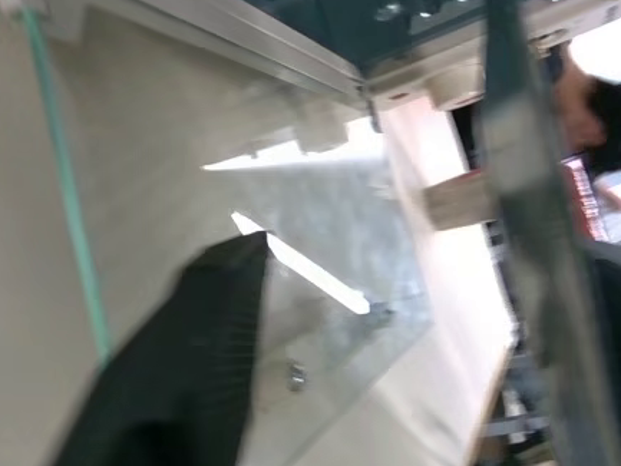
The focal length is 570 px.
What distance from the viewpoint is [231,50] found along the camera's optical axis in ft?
0.70

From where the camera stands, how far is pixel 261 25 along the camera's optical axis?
233mm

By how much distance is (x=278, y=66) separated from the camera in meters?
0.25

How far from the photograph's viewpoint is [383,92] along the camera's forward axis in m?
0.36

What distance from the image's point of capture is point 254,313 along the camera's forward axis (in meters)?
0.09

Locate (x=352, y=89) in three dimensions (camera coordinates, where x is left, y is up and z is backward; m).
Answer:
(-0.025, 0.086, -0.336)

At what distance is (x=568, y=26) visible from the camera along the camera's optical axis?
309 mm

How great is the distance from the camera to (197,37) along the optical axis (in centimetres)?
19.4

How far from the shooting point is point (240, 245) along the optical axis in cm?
9.6

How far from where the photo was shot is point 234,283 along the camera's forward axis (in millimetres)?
84
